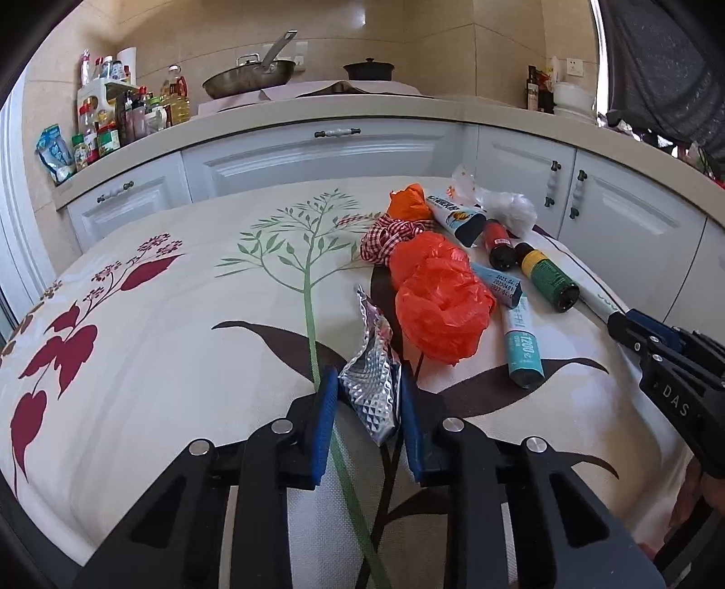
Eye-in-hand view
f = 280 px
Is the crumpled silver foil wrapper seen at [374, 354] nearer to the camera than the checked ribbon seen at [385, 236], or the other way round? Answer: The crumpled silver foil wrapper.
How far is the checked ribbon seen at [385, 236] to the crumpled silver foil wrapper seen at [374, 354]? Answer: ~4.1 in.
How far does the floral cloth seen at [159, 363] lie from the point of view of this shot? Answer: ~5.3 in.
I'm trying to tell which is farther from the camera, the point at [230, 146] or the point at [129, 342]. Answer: The point at [230, 146].
